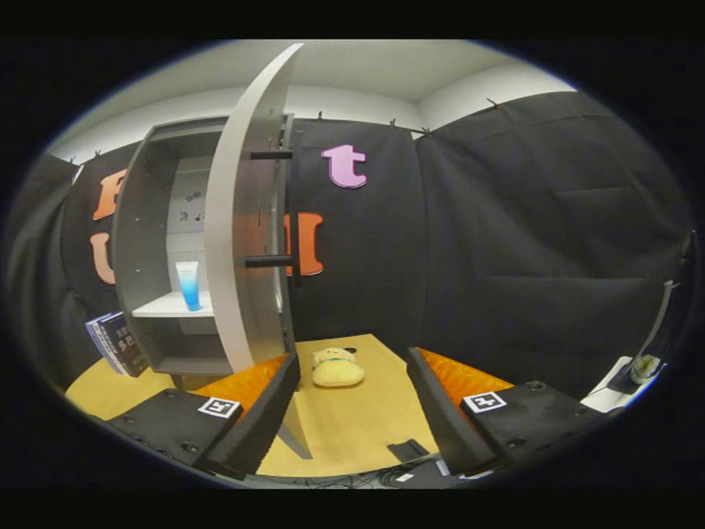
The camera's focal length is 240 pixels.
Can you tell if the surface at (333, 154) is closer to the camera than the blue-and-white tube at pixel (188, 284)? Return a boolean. False
